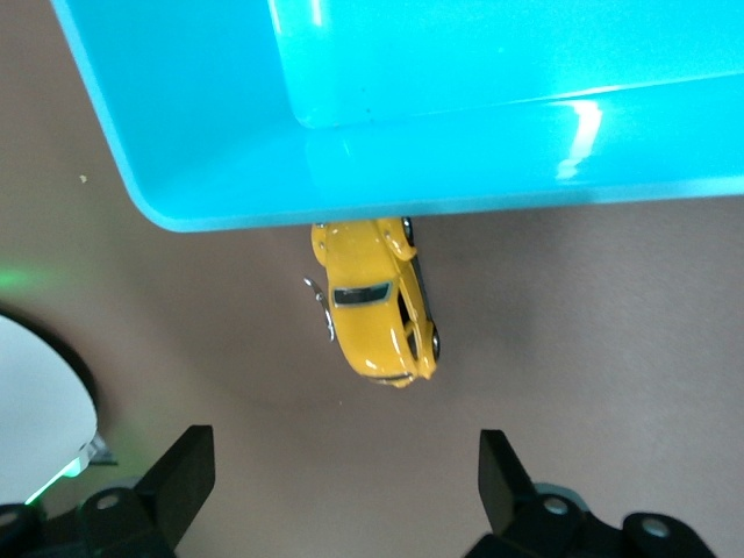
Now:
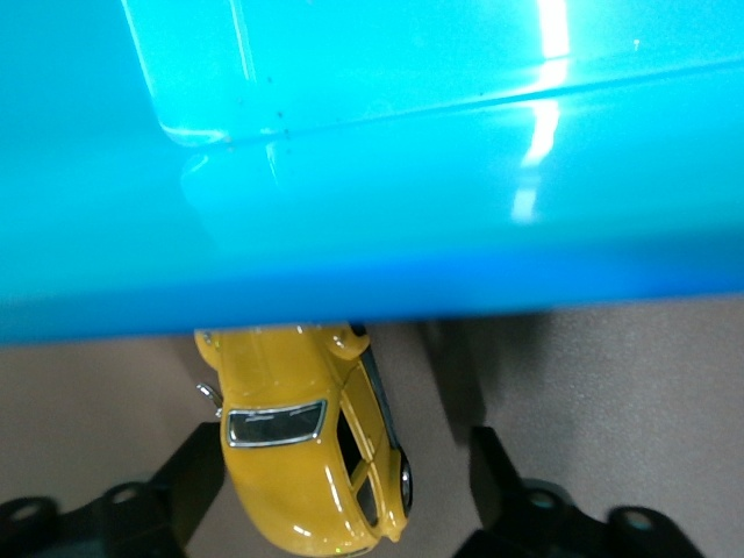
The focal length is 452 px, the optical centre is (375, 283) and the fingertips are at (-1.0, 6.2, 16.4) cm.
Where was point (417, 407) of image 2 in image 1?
[445, 295]
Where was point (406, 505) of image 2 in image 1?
[435, 356]
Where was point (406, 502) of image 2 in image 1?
[435, 354]
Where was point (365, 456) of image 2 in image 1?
[412, 318]
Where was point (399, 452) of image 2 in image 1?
[432, 323]
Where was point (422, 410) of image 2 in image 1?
[448, 297]
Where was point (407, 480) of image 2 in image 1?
[436, 343]
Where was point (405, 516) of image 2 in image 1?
[434, 363]
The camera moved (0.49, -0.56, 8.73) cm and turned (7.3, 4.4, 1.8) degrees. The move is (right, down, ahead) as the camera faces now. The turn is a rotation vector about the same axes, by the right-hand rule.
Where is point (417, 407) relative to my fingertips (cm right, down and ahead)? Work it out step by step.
In image 1: (445, 295)
Lens distortion: small
Corrected for the turn = (445, 295) rotated by (-7.3, -4.4, -1.8) degrees = (412, 351)
Disparity in y = 351 - 407 = -56 px
Pixels from centre = 351 - 283 = 68 px
Depth = (focal length * move down - pixels from centre * move ahead) / disparity = (452 * (-0.56) - 68 * 8.73) / (-56) = (-253.12 - 593.64) / (-56) = -846.76 / (-56) = 15.1 cm
Right of the camera = (x - centre x) * depth / focal length = (417 - 375) * 15.1 / 452 = 1.4 cm
Down from the camera = (y - centre y) * depth / focal length = (407 - 283) * 15.1 / 452 = 4.1 cm
Offset = (right, down, depth) - fingertips = (1.4, 4.1, 15.1) - (-1.0, 6.2, 16.4) = (2.4, -2.1, -1.3) cm
Between the fingers? no
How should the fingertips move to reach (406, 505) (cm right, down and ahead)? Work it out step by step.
In image 1: (435, 356)
Lens distortion: small
Corrected for the turn = (435, 356) rotated by (-7.3, -4.4, -1.8) degrees = (404, 414)
Disparity in y = 414 - 505 = -91 px
Pixels from centre = 414 - 283 = 131 px
Depth = (focal length * move down - pixels from centre * move ahead) / disparity = (452 * (-0.56) - 131 * 8.73) / (-91) = (-253.12 - 1143.63) / (-91) = -1396.75 / (-91) = 15.3 cm
Right of the camera = (x - centre x) * depth / focal length = (406 - 375) * 15.3 / 452 = 1.0 cm
Down from the camera = (y - centre y) * depth / focal length = (505 - 283) * 15.3 / 452 = 7.5 cm
Offset = (right, down, depth) - fingertips = (1.0, 7.5, 15.3) - (-1.0, 6.2, 16.4) = (2.0, 1.3, -1.1) cm
Between the fingers? maybe
